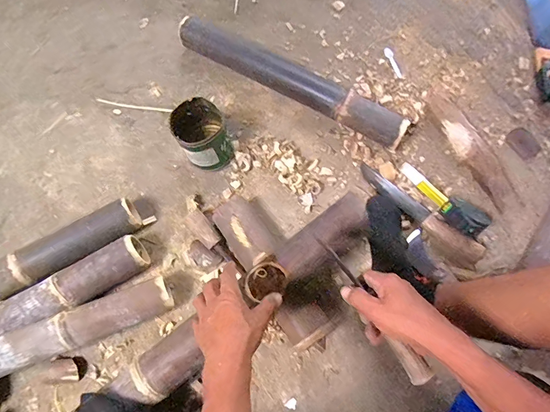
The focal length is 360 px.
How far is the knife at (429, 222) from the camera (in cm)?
72.1
